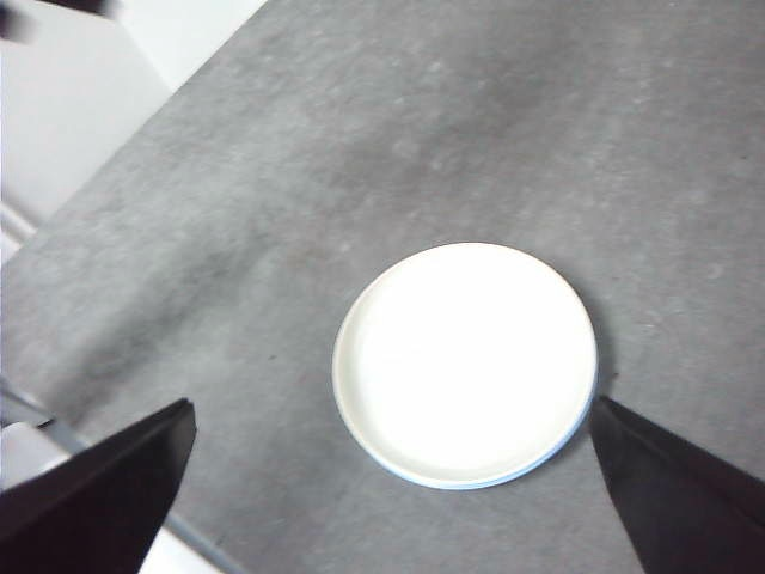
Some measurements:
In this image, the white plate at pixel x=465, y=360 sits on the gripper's right.
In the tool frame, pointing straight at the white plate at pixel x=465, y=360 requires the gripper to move down.
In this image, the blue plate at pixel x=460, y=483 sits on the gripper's right.
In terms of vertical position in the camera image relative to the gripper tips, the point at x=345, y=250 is further up.
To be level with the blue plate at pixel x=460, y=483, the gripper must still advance 196 millimeters.
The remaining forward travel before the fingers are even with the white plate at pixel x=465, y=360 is 285 millimeters.
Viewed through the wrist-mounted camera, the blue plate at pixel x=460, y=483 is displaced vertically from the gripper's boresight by 192 millimeters down.
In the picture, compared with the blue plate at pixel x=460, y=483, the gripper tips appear higher.
